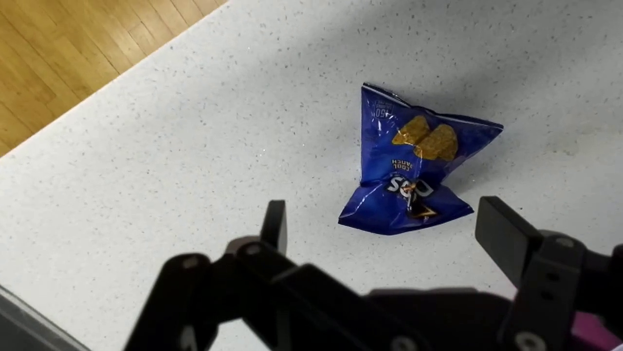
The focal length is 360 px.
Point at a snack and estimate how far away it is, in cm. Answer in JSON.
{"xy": [418, 142], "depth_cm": 31.2}
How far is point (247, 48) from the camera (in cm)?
32.6
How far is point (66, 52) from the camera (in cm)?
117.1
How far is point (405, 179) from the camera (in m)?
0.342
